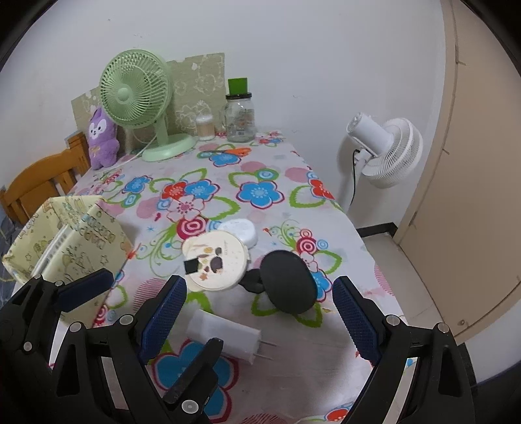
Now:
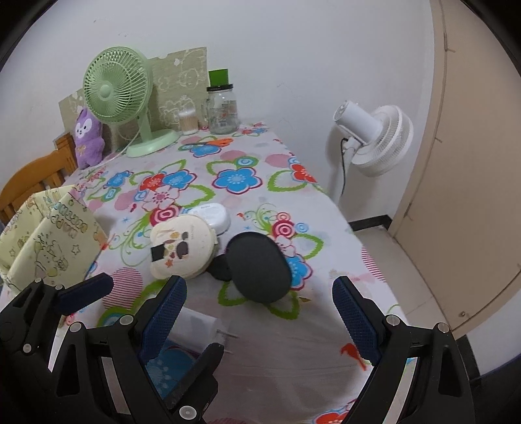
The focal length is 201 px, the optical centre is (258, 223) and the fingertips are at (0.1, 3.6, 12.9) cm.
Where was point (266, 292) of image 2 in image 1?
[295, 304]
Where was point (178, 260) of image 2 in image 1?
[213, 274]
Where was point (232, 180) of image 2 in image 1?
[255, 193]
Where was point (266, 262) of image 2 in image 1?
[294, 277]
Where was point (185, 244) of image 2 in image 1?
[219, 259]
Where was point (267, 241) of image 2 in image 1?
[295, 258]
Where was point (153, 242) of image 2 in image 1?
[186, 255]
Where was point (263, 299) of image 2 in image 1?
[293, 310]
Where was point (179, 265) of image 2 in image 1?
[214, 278]
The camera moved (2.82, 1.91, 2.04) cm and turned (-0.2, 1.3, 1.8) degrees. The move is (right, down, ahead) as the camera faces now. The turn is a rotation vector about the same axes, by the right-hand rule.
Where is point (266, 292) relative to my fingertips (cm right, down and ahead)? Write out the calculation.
Same point in image 1: (295, 304)
Lens distortion: too large to triangulate
Depth ≈ 15.9 cm
Right of the camera ≈ 0.7 cm
Down from the camera ≈ 5.7 cm
From the fingertips = (right, down, depth) − fingertips = (0.7, 5.7, 15.9) − (0.1, 3.6, 12.9) = (0.6, 2.1, 3.0) cm
If I closed now, would that point be between the fingertips? no
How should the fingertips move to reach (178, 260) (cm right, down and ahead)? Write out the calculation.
Same point in image 1: (213, 274)
Lens distortion: too large to triangulate
Depth ≈ 18.9 cm
Right of the camera ≈ -8.1 cm
Down from the camera ≈ 3.8 cm
From the fingertips = (right, down, depth) − fingertips = (-8.1, 3.8, 18.9) − (0.1, 3.6, 12.9) = (-8.2, 0.2, 6.0) cm
If I closed now, would that point be between the fingertips? no
